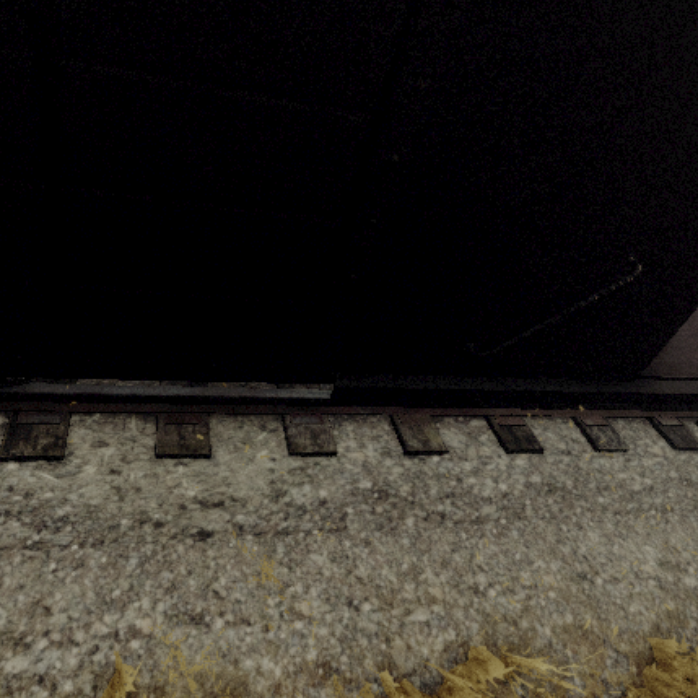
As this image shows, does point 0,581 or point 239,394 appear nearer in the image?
point 0,581

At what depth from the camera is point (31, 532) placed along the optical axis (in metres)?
3.30

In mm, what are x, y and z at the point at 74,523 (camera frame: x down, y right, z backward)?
(1138, -1839, -3411)

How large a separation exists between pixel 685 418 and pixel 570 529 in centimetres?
257

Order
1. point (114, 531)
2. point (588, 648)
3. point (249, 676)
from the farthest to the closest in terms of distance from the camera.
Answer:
point (588, 648), point (114, 531), point (249, 676)

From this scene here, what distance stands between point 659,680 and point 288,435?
10.2 ft

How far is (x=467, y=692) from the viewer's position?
3419 mm

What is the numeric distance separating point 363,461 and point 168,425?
5.30 feet

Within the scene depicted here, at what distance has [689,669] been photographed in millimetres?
4131

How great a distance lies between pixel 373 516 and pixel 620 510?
2.46 m

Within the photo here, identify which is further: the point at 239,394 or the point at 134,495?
the point at 239,394

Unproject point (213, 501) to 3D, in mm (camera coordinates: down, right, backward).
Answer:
(1085, -999, -3805)

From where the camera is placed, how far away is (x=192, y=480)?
12.6 ft

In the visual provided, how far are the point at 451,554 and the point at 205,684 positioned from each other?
6.54 feet

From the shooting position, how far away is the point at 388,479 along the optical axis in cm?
442

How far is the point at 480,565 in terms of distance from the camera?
14.0 ft

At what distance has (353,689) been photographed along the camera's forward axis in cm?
343

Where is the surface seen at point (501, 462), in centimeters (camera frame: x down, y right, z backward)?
(99, 134, -494)

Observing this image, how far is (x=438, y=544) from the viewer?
14.1 feet

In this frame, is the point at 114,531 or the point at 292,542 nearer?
the point at 114,531

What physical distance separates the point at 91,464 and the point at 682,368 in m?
4.66

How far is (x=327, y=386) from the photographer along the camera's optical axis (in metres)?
4.99

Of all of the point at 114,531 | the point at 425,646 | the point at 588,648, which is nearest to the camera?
the point at 114,531
